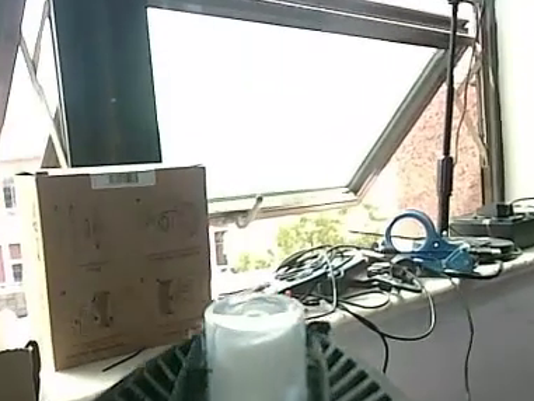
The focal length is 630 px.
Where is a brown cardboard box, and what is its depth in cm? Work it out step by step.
Pixel: (115, 248)
Endpoints: (109, 167), (123, 352)
Size in pixels = sqrt((123 - 109)^2 + (352 - 167)^2) = 186 px
Real size ≈ 17.9 cm
Depth = focal length * real size / size in pixels = 630 * 17.9 / 186 = 60.6 cm
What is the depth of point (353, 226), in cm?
153.2
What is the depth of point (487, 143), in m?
1.244
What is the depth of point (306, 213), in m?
1.435
